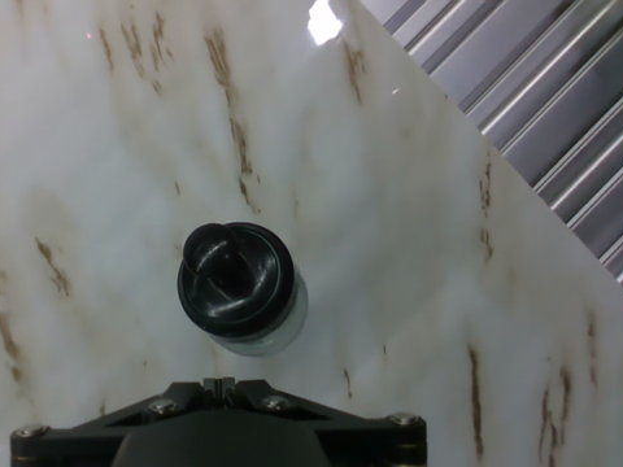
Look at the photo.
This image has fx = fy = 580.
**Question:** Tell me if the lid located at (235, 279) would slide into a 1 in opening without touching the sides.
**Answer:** no

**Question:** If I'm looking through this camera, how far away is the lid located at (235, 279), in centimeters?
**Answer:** 29.0

